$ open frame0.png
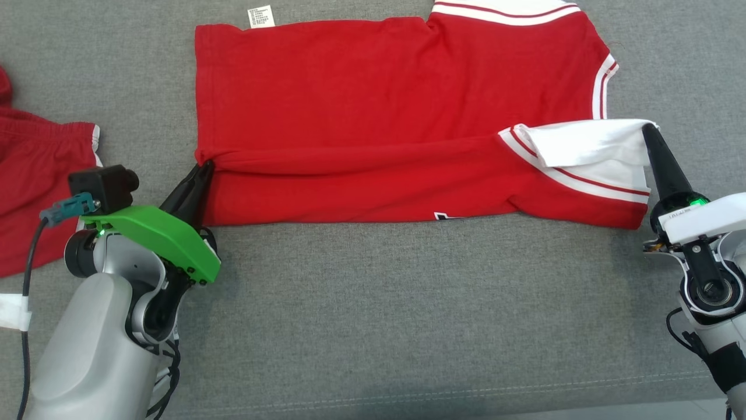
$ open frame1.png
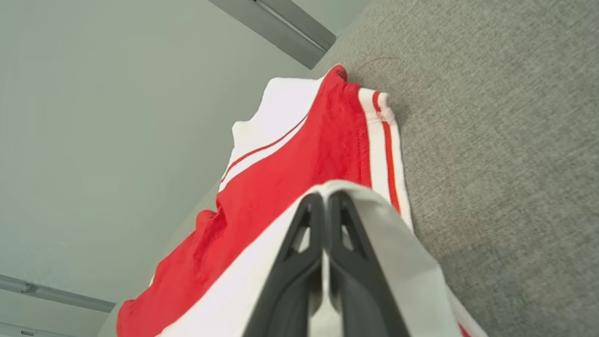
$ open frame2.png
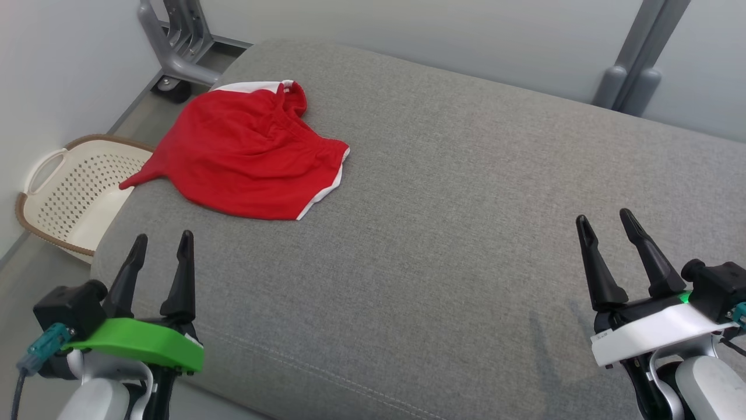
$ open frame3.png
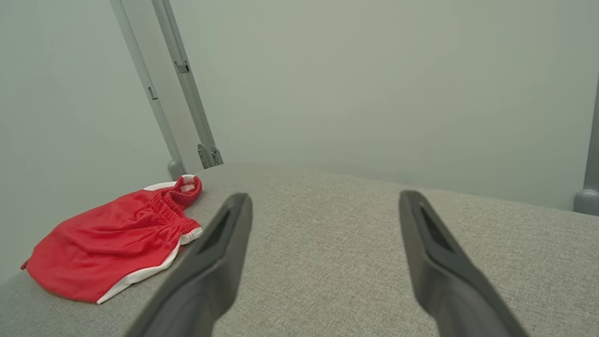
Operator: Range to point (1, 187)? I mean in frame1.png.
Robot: Around 71 centimeters.
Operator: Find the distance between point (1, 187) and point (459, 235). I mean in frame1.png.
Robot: About 85 centimeters apart.
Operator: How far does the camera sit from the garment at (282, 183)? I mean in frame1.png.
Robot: The garment at (282, 183) sits about 22 centimeters away.
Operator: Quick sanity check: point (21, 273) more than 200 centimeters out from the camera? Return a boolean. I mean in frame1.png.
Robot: false
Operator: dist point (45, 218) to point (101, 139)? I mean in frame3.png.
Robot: About 19 centimeters, straight-line.
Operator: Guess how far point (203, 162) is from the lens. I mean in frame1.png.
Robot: It's about 71 centimeters away.
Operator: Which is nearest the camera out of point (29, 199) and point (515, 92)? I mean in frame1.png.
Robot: Point (515, 92) is closer.
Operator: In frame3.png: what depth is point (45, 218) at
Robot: The camera is 73 centimeters from point (45, 218).
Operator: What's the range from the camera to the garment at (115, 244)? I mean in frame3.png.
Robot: 40 centimeters or so.
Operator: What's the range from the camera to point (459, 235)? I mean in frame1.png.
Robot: It's roughly 13 centimeters from the lens.
